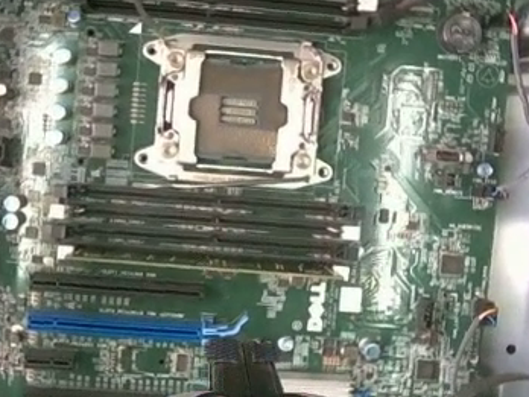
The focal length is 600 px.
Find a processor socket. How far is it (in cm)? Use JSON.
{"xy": [239, 101], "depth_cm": 31.0}
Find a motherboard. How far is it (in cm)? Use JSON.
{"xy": [199, 146], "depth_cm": 31.0}
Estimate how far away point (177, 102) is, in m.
0.306
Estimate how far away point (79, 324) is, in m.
0.306
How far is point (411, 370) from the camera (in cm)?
32.1
